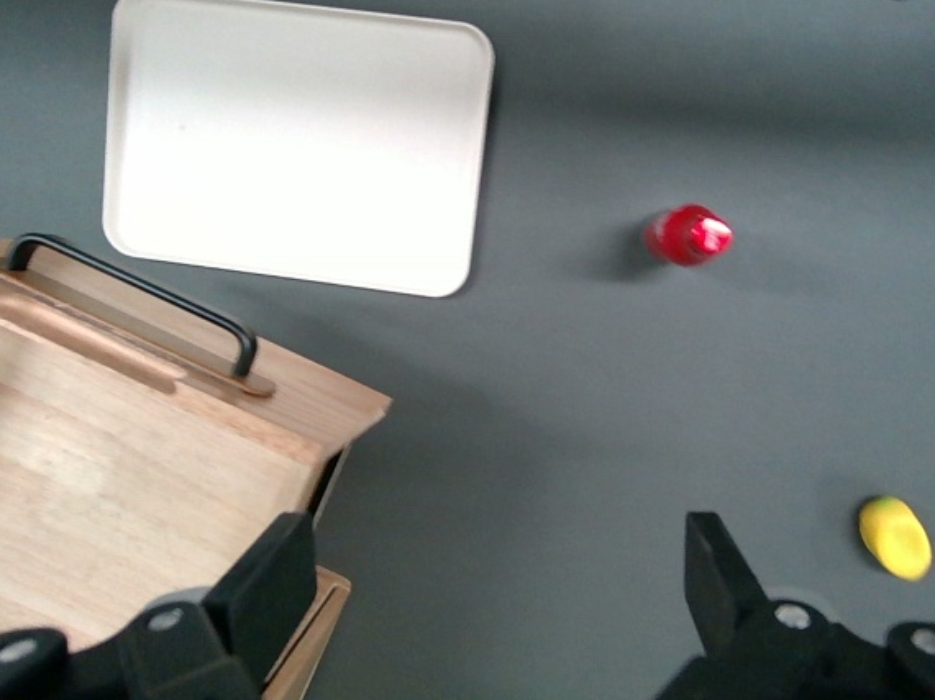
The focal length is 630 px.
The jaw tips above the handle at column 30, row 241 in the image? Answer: No.
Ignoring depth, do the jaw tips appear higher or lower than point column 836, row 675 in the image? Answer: Higher.
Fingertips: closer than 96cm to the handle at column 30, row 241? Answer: Yes.
